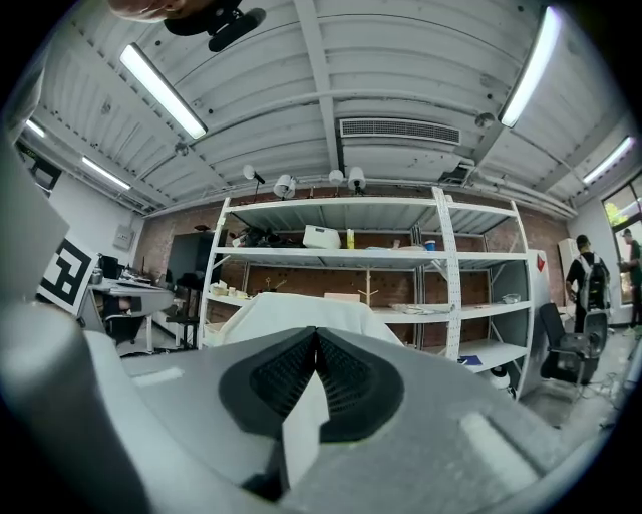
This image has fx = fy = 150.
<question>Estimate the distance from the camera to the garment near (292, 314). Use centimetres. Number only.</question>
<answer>30</answer>
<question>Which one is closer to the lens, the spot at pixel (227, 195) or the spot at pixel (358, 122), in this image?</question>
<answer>spot at pixel (358, 122)</answer>
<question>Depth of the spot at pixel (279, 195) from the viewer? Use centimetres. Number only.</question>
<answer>143</answer>
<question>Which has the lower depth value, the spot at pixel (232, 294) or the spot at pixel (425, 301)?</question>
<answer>spot at pixel (232, 294)</answer>
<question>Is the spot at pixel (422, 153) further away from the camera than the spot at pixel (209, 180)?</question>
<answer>No</answer>
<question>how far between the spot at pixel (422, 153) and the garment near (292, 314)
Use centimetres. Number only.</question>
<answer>187</answer>
